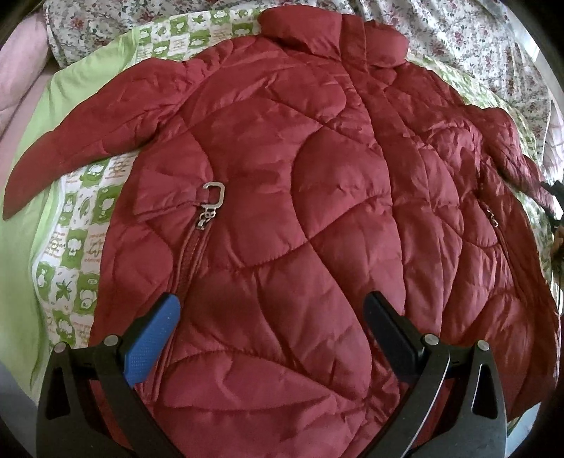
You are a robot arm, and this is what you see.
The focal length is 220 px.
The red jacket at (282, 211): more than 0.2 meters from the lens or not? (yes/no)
No.

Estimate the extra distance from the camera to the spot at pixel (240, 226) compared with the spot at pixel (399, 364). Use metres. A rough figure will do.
About 0.09 meters.

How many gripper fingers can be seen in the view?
Two gripper fingers can be seen.

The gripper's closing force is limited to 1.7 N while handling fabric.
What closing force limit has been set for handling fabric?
1.7 N

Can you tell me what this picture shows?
A dark red quilted jacket is spread out on patterned green and white bedding, with the black and blue gripper fingers reaching in over its lower part.

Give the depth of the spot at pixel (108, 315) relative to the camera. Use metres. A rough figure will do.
About 0.12 meters.

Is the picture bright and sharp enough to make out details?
Yes, bright and mostly sharp.

